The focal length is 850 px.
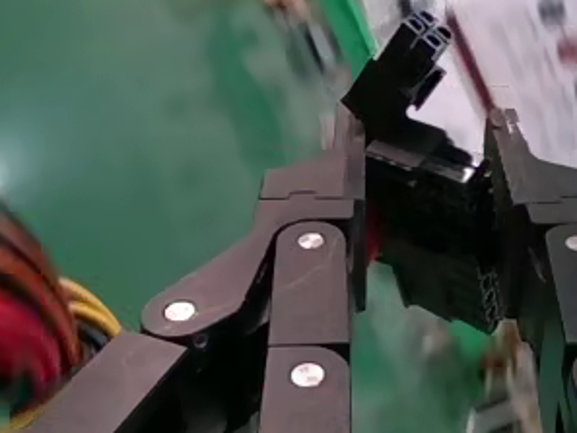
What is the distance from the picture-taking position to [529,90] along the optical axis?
21.070 ft

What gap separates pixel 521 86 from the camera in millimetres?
6422

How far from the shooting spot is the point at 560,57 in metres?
6.345

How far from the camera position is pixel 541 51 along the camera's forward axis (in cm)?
634.8

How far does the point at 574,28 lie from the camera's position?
6281 mm

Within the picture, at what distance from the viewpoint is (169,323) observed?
99 millimetres

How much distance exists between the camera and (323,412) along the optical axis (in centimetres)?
8.5
